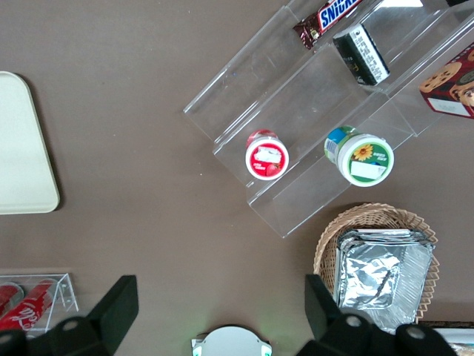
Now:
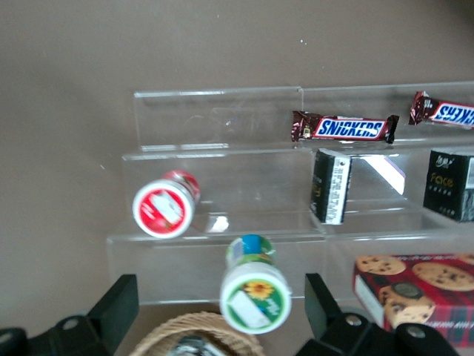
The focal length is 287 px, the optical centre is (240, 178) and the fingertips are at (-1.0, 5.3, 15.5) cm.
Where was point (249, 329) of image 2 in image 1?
[376, 180]
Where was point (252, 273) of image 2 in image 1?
[351, 146]
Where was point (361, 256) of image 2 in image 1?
[422, 83]
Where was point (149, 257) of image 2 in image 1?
[280, 195]
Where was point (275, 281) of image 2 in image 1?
[369, 139]
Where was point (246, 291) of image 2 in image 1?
[356, 159]
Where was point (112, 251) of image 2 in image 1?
[256, 209]
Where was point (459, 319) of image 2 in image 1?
out of view
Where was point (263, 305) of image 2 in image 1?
[373, 160]
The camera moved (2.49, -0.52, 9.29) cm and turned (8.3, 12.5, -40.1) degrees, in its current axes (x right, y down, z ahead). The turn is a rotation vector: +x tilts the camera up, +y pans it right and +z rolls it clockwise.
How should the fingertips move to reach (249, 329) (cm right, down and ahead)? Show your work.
In image 1: (376, 180)
Lens distortion: small
Without the rotation = (376, 180) rotated by (-8.3, -12.5, 40.1) degrees = (268, 281)
Parallax in y = 281 - 329 = -48 px
Pixels from centre = 281 - 178 = 103 px
Depth = (focal length × move down - pixels from centre × move ahead) / parallax = (287 × (-0.52) - 103 × 9.29) / (-48) = (-149.24 - 956.87) / (-48) = -1106.11 / (-48) = 23.0 cm
Right of the camera ≈ 0.8 cm
Down from the camera ≈ 12.2 cm
Offset = (right, down, depth) - fingertips = (0.8, 12.2, 23.0) - (-1.0, 5.3, 15.5) = (1.8, 6.9, 7.5) cm
Between the fingers? no
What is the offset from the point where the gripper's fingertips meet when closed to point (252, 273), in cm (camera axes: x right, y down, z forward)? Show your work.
In image 1: (351, 146)
Lens distortion: small
Without the rotation = (351, 146) rotated by (-8.3, -12.5, 40.1) degrees = (270, 240)
Parallax in y = 240 - 273 = -33 px
Pixels from centre = 240 - 178 = 62 px
Depth = (focal length × move down - pixels from centre × move ahead) / parallax = (287 × (-0.52) - 62 × 9.29) / (-33) = (-149.24 - 575.98) / (-33) = -725.22 / (-33) = 22.0 cm
Right of the camera = (x - centre x) × depth / focal length = (252 - 240) × 22.0 / 287 = 0.9 cm
Down from the camera = (y - centre y) × depth / focal length = (273 - 178) × 22.0 / 287 = 7.3 cm
Offset = (right, down, depth) - fingertips = (0.9, 7.3, 22.0) - (-1.0, 5.3, 15.5) = (1.9, 2.0, 6.5) cm
Between the fingers? no
